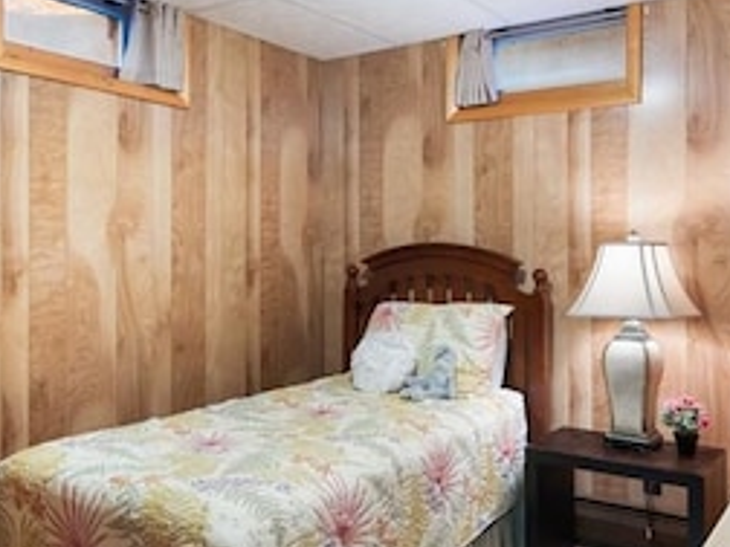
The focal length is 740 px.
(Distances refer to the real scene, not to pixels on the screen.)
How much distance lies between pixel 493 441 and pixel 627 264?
87cm

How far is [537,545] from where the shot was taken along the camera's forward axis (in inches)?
117

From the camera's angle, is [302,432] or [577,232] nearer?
[302,432]

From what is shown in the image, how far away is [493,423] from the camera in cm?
296

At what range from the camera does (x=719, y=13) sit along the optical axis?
301 centimetres

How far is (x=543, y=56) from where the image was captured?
3515 millimetres

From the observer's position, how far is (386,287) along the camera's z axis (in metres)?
3.83

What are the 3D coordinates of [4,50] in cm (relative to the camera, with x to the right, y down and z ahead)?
(-132, -82, 268)

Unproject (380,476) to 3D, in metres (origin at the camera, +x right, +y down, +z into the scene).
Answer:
(0.05, 0.61, 2.25)

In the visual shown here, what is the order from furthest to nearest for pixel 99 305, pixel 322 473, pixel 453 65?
1. pixel 453 65
2. pixel 99 305
3. pixel 322 473

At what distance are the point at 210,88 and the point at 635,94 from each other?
193 cm

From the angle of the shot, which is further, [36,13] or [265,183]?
[265,183]

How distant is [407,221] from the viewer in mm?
3861

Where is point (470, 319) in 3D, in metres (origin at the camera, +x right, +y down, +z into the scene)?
(0.47, 0.20, 3.32)

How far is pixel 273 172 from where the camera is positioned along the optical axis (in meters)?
3.88

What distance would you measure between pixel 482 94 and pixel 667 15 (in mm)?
871

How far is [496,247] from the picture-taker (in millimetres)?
3589

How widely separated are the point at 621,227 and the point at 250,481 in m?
2.06

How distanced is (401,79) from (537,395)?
1.74 metres

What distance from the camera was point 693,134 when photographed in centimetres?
308

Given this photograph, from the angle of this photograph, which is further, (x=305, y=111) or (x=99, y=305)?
(x=305, y=111)

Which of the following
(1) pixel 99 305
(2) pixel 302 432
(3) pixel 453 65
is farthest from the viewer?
(3) pixel 453 65

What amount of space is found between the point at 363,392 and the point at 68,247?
1349mm
